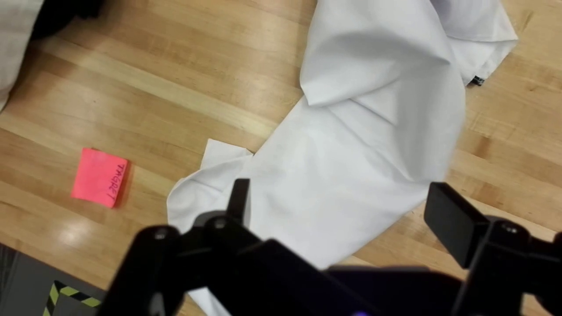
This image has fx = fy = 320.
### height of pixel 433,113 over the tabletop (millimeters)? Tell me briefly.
It's 62mm up.

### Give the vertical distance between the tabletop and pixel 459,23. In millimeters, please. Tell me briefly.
Its height is 20mm.

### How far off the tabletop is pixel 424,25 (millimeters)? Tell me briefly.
Its height is 85mm.

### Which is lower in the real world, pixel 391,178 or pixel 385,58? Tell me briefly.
Pixel 391,178 is lower.

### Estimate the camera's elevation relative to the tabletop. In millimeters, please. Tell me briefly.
It's 439mm up.

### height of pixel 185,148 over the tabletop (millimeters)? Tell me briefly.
It's 0mm up.

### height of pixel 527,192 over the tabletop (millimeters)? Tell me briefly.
It's 0mm up.

